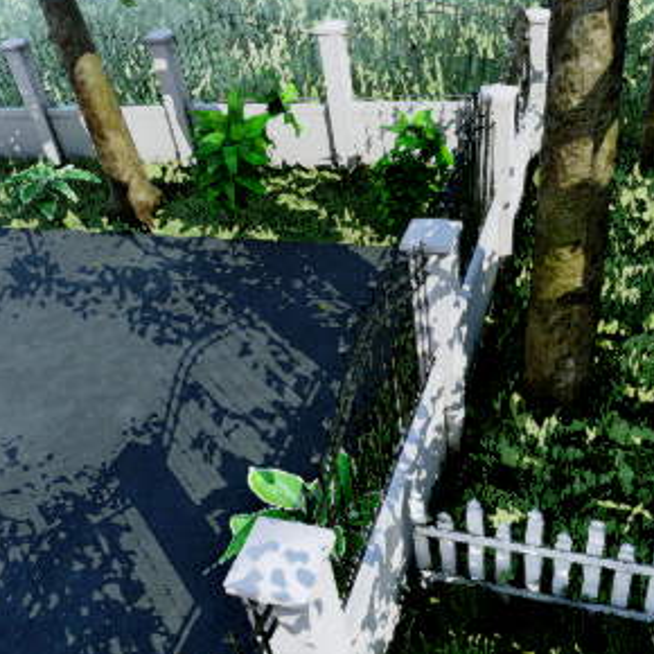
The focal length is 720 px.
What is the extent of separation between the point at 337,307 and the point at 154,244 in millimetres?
3973

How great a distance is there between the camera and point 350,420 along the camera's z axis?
8.03 m

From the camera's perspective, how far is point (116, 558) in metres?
6.99

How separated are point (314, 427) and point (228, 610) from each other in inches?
90.8

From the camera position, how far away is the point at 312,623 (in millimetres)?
3625

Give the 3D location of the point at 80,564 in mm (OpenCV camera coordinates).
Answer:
(-2368, 2304, 6987)

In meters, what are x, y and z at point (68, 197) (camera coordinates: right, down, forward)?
(-4.94, -2.46, 14.14)

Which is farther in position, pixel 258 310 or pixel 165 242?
pixel 165 242

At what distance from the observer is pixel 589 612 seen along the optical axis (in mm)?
5618

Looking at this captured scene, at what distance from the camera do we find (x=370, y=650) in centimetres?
519

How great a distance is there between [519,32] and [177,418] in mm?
6846

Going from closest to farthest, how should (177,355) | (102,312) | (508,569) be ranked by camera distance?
(508,569)
(177,355)
(102,312)

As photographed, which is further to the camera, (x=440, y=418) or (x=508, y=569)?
(x=440, y=418)

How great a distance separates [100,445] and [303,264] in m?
4.13

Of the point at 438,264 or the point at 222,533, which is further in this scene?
the point at 222,533

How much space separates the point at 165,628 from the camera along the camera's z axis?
6.28 meters

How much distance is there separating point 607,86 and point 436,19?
13.4 metres

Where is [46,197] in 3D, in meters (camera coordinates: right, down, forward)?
(-5.15, -2.36, 13.57)

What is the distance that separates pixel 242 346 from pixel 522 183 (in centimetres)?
507

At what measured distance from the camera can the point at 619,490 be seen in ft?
22.1

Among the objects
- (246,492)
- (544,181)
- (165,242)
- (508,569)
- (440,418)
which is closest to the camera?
(508,569)

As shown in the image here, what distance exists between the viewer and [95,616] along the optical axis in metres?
6.49

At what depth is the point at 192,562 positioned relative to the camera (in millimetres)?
6797
